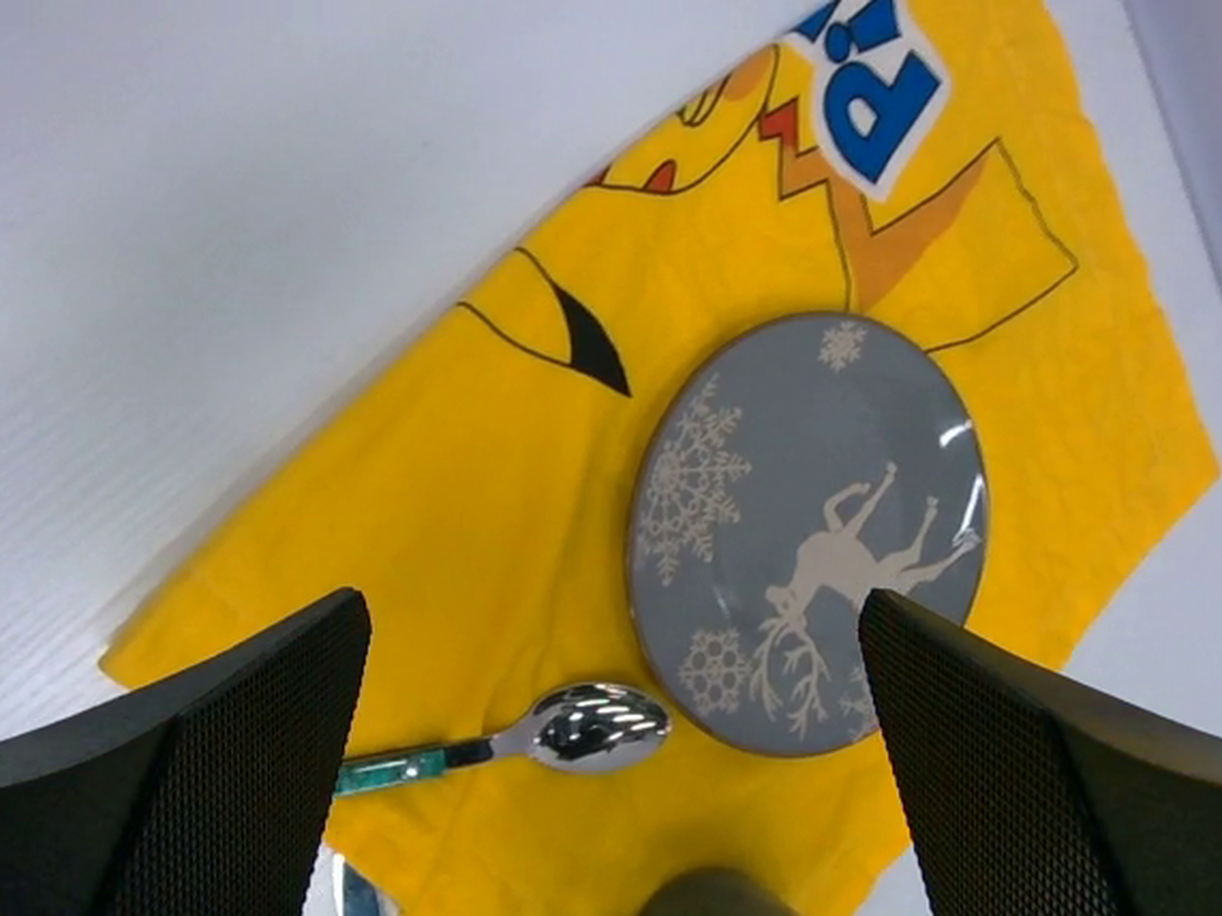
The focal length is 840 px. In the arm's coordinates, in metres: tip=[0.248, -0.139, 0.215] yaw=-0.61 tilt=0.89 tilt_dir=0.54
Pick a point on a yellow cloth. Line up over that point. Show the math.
Yellow cloth: pixel (463, 493)
Where the gripper would land: (385, 525)
Gap right in the picture: about 0.032 m
Gap up in the picture: about 0.012 m
Picture right, in the arm's axes = (cos(yaw), sin(yaw)) = (cos(-0.61), sin(-0.61)) = (0.820, -0.573)
Picture up, in the arm's axes = (-sin(yaw), cos(yaw)) = (0.573, 0.820)
Move = gap right * picture right + gap up * picture up = 0.032 * (0.820, -0.573) + 0.012 * (0.573, 0.820) = (0.033, -0.008) m
Target = tip + move = (0.248, -0.139) + (0.033, -0.008) = (0.281, -0.147) m
Length of the move = sqrt(0.033^2 + (-0.008)^2) = 0.034 m
Lined up before moving (within 0.02 m)? 0.034 >= 0.02, so no
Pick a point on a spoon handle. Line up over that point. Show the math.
Spoon handle: pixel (392, 769)
Where the gripper would land: (385, 525)
Gap right in the picture: about 0.000 m
Gap up in the picture: about -0.096 m
Picture right, in the arm's axes = (cos(yaw), sin(yaw)) = (cos(-0.61), sin(-0.61)) = (0.820, -0.573)
Picture up, in the arm's axes = (-sin(yaw), cos(yaw)) = (0.573, 0.820)
Move = gap right * picture right + gap up * picture up = 0.000 * (0.820, -0.573) + (-0.096) * (0.573, 0.820) = (-0.055, -0.079) m
Target = tip + move = (0.248, -0.139) + (-0.055, -0.079) = (0.193, -0.218) m
Length of the move = sqrt((-0.055)^2 + (-0.079)^2) = 0.096 m
Lined up before moving (within 0.02 m)? 0.096 >= 0.02, so no
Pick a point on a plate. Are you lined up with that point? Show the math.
Plate: pixel (810, 480)
Where the gripper would land: (385, 525)
Gap right in the picture: about 0.202 m
Gap up in the picture: about 0.014 m
Picture right, in the arm's axes = (cos(yaw), sin(yaw)) = (cos(-0.61), sin(-0.61)) = (0.820, -0.573)
Picture up, in the arm's axes = (-sin(yaw), cos(yaw)) = (0.573, 0.820)
Move = gap right * picture right + gap up * picture up = 0.202 * (0.820, -0.573) + 0.014 * (0.573, 0.820) = (0.174, -0.104) m
Target = tip + move = (0.248, -0.139) + (0.174, -0.104) = (0.422, -0.243) m
Length of the move = sqrt(0.174^2 + (-0.104)^2) = 0.203 m
Lined up (within 0.02 m)? 0.203 >= 0.02, so no
